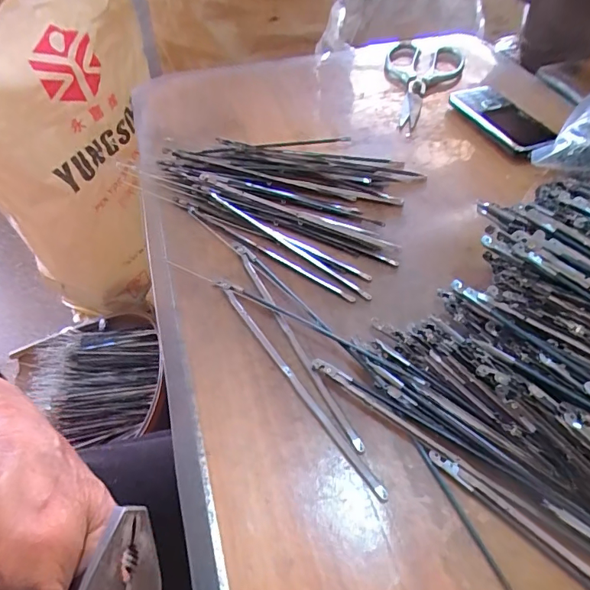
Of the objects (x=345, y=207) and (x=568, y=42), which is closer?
(x=345, y=207)

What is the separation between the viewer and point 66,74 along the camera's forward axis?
0.724 meters

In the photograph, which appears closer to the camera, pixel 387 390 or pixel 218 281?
pixel 387 390

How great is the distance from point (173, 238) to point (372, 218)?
0.561ft

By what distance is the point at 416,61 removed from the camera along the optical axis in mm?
596

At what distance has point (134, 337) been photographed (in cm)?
92.5

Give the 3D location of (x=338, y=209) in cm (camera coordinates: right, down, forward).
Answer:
(3.9, -7.6, 39.3)

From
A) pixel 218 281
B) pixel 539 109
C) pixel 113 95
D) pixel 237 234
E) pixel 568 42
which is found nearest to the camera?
pixel 218 281

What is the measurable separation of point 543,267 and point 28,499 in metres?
0.286

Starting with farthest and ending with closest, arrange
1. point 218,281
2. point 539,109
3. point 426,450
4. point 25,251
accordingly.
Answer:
point 25,251, point 539,109, point 218,281, point 426,450

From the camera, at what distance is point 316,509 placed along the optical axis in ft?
0.787

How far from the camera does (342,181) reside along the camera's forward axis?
413 mm

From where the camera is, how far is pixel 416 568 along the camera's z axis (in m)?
0.224

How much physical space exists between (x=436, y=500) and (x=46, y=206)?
0.762 m

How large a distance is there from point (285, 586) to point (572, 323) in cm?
20.8

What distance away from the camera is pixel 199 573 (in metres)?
0.221

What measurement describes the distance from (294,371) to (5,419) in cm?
15.8

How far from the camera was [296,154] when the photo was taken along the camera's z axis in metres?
0.437

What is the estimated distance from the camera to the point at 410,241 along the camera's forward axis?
1.206 ft

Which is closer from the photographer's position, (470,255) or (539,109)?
(470,255)

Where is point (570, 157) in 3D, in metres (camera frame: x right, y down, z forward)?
(0.242, -0.121, 0.393)

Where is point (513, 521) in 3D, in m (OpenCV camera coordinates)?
(0.114, 0.118, 0.232)

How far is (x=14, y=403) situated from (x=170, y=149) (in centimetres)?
28.9
